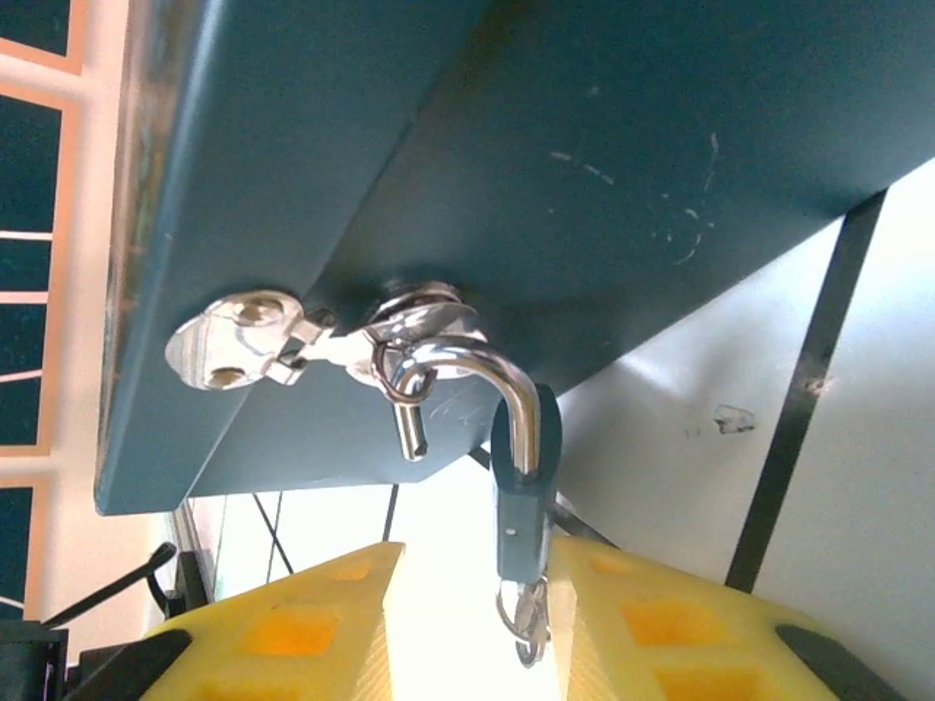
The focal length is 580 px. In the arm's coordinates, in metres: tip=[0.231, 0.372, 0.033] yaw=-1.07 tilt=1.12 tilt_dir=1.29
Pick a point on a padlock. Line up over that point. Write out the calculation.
Padlock: pixel (516, 504)
Going straight down, the gripper lands at: (497, 567)
Gap right in the picture ≈ 0.016 m
Gap up in the picture ≈ 0.011 m
Picture right, in the arm's axes = (cos(yaw), sin(yaw)) = (cos(-1.07), sin(-1.07)) = (0.480, -0.877)
Picture up, in the arm's axes = (-sin(yaw), cos(yaw)) = (0.877, 0.480)
Move = gap right × picture right + gap up × picture up = 0.016 × (0.480, -0.877) + 0.011 × (0.877, 0.480) = (0.017, -0.009) m
New position = tip + move = (0.231, 0.372) + (0.017, -0.009) = (0.248, 0.363) m
Length of the move = √(0.017² + (-0.009)²) = 0.019 m
Already lined up (within 0.02 m)? 0.019 < 0.02, so yes
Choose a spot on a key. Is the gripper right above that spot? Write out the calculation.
Key: pixel (523, 621)
Going straight down, the gripper lands at: (497, 567)
Gap right in the picture ≈ -0.014 m, ignoring height (the point only appears right of the landing spot because of the viewpoint)
Gap up in the picture ≈ -0.013 m
Picture right, in the arm's axes = (cos(yaw), sin(yaw)) = (cos(-1.07), sin(-1.07)) = (0.480, -0.877)
Picture up, in the arm's axes = (-sin(yaw), cos(yaw)) = (0.877, 0.480)
Move = gap right × picture right + gap up × picture up = -0.014 × (0.480, -0.877) + (-0.013) × (0.877, 0.480) = (-0.018, 0.006) m
New position = tip + move = (0.231, 0.372) + (-0.018, 0.006) = (0.213, 0.378) m
Length of the move = √((-0.018)² + 0.006²) = 0.019 m
Lined up (within 0.02 m)? 0.019 < 0.02, so yes
